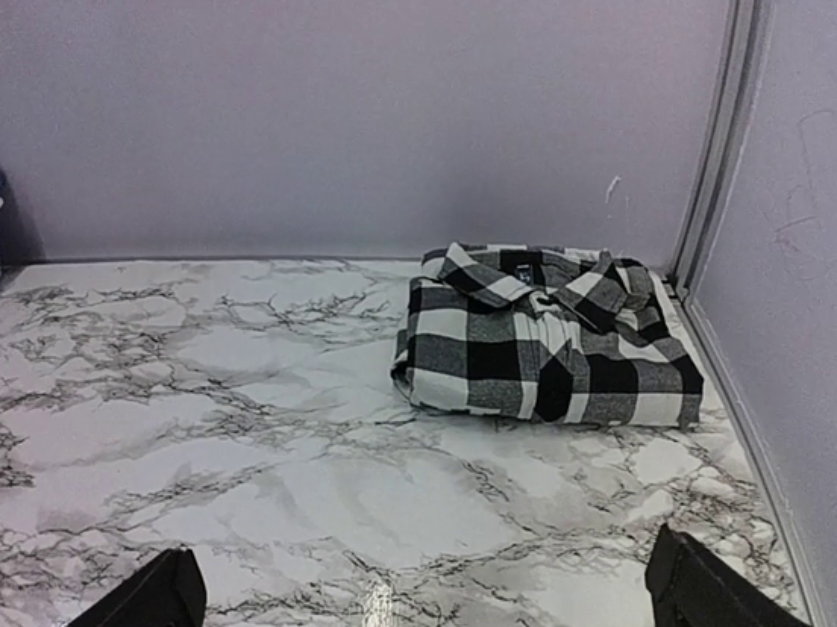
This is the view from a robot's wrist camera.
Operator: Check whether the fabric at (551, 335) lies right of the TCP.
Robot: Yes
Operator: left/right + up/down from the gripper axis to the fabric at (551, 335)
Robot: 103 mm to the right / 87 mm down
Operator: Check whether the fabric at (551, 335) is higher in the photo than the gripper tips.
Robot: Yes
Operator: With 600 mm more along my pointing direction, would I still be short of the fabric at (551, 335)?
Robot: No
